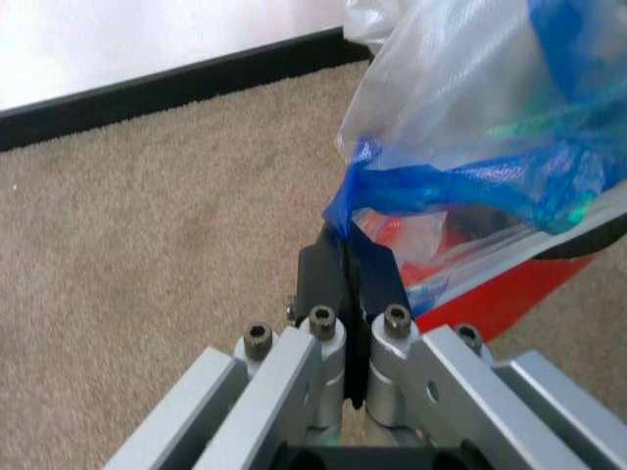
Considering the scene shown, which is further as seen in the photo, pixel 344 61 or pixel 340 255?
pixel 344 61

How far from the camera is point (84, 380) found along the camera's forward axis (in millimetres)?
348

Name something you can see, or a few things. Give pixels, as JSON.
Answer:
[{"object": "bag", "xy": [471, 128]}]

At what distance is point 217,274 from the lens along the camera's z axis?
38.5 cm

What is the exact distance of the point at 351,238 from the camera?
12.7cm

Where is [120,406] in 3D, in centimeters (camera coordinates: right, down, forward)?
(-19.9, 13.3, 33.2)

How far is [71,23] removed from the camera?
423 millimetres

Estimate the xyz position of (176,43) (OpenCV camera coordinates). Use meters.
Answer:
(-0.196, -0.213, 0.465)

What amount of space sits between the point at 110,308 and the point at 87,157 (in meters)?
0.222

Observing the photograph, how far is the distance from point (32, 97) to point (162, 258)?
0.299m

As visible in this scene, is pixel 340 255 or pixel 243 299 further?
pixel 243 299

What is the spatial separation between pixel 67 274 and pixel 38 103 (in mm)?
227

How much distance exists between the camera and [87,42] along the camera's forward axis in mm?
441

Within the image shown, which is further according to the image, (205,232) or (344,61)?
(344,61)

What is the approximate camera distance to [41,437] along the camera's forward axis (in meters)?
0.326

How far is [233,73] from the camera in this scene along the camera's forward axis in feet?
1.658

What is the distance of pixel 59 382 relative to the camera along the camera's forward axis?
349mm

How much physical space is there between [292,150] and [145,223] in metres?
0.213
